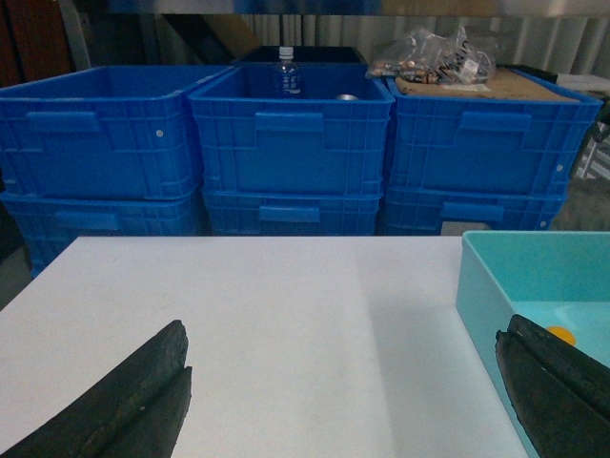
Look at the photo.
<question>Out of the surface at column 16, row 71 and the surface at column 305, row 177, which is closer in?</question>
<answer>The surface at column 305, row 177.</answer>
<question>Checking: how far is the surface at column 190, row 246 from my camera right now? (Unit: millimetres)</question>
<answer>I'd say 604mm.</answer>
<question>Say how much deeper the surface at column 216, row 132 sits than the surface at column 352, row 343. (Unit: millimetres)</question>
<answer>by 172mm</answer>
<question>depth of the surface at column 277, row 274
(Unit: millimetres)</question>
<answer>The surface at column 277, row 274 sits about 545mm away.</answer>
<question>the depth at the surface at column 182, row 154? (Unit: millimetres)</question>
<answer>It's about 607mm away.</answer>
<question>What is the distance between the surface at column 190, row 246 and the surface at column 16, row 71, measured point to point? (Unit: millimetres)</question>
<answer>Best guess: 636mm.</answer>
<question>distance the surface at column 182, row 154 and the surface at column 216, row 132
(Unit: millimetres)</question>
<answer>About 64mm apart.</answer>
